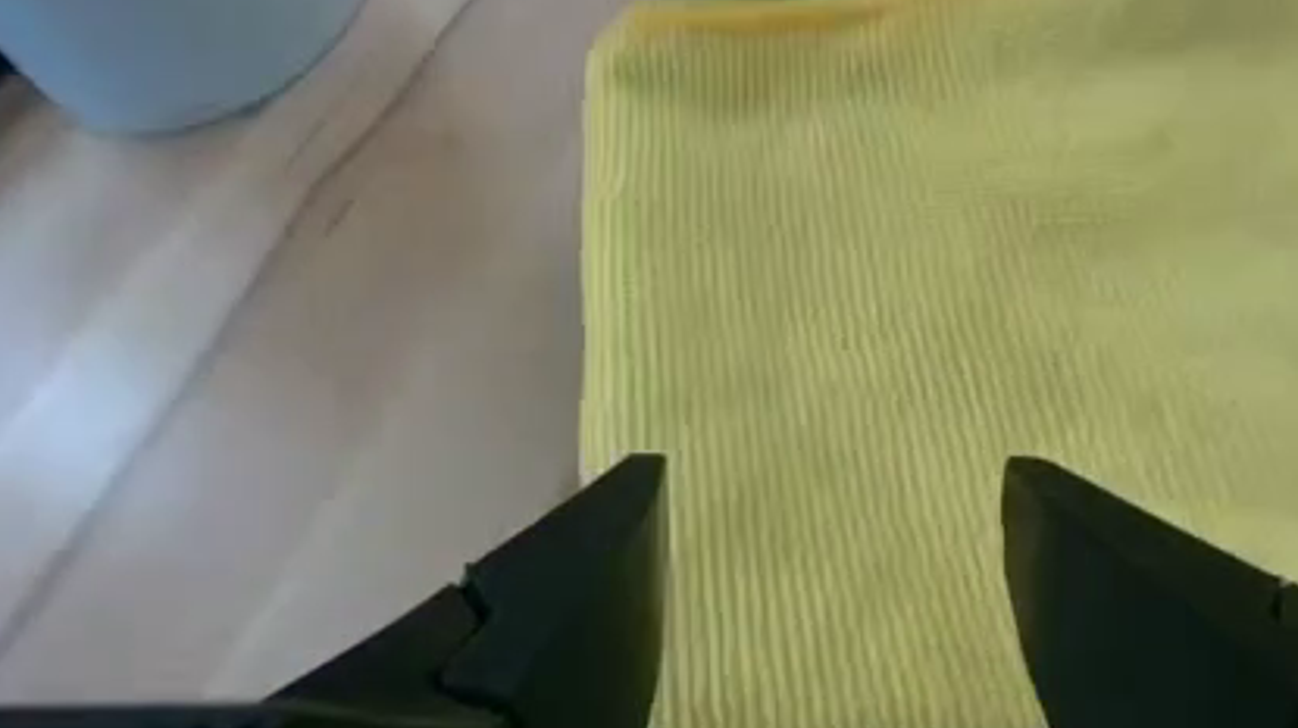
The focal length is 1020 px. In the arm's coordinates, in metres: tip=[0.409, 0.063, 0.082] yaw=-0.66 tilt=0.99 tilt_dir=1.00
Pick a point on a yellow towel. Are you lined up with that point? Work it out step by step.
Yellow towel: at (1064, 198)
Where the gripper would land, going straight down: (852, 608)
Error right in the image ≈ 0.041 m
Error up in the image ≈ 0.071 m
Image right, in the arm's axes = (cos(yaw), sin(yaw)) = (cos(-0.66), sin(-0.66)) = (0.790, -0.613)
Image up, in the arm's axes = (-sin(yaw), cos(yaw)) = (0.613, 0.790)
Move = error right · image right + error up · image up = 0.041 · (0.790, -0.613) + 0.071 · (0.613, 0.790) = (0.076, 0.031) m
Target = tip + move = (0.409, 0.063) + (0.076, 0.031) = (0.485, 0.094) m
Distance to move = √(0.076² + 0.031²) = 0.082 m
Lined up (within 0.02 m)? 0.082 ≥ 0.02, so no
